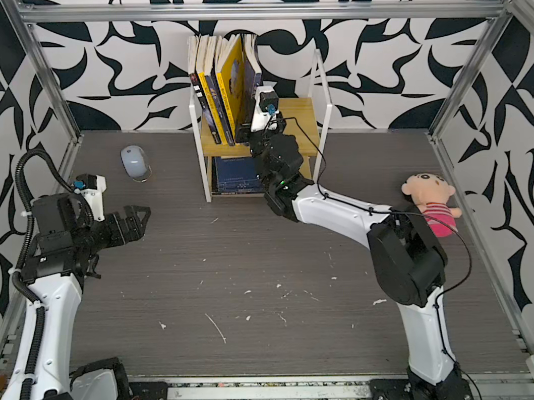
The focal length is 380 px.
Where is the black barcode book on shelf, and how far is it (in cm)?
(196, 80), 78.3 cm
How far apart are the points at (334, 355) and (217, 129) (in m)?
0.556
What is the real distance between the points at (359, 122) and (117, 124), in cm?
80.2
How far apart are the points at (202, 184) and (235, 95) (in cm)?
25.5
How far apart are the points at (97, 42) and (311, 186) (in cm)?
73.0
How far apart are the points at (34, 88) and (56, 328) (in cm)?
79.3
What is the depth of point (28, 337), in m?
0.464
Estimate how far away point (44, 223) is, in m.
0.606
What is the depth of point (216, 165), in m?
1.060
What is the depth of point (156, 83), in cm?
115.2
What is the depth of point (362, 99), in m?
1.209
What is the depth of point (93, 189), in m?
0.726
